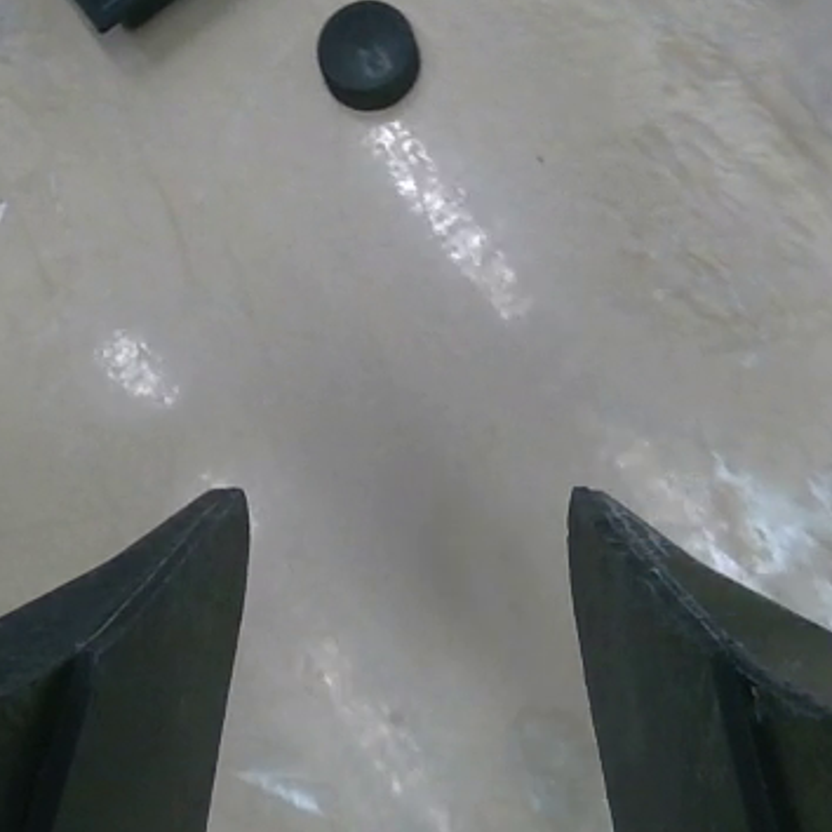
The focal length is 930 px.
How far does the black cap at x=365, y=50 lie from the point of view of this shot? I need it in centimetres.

~27.0 cm

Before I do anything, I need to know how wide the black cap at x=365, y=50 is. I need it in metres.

~0.029 m

